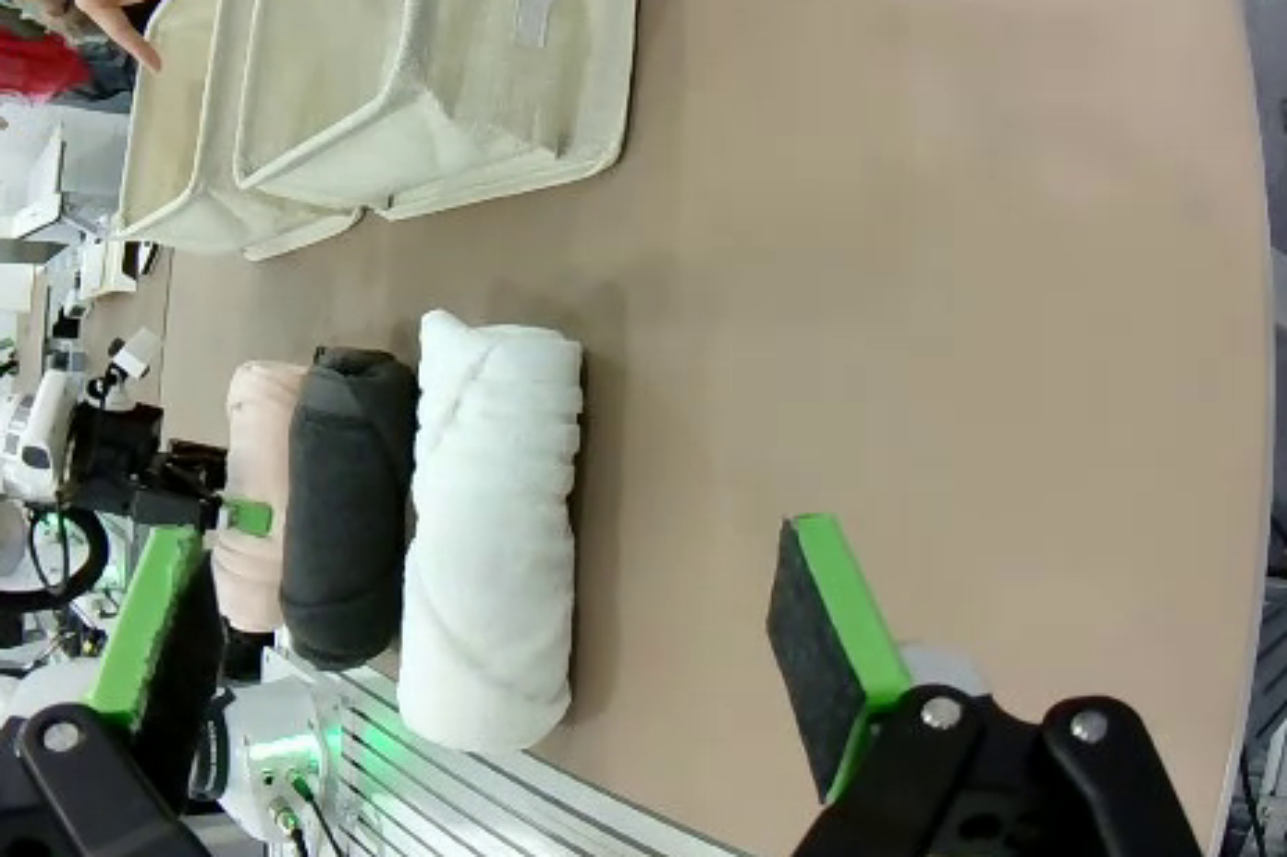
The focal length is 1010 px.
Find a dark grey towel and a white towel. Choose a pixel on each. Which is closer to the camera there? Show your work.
Dark grey towel: at (353, 428), depth: about 61.3 cm
White towel: at (500, 400), depth: about 47.2 cm
Comparison: 47.2 < 61.3
Closer: white towel
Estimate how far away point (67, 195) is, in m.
2.204
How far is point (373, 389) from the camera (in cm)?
61.8
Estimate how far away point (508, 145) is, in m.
0.497
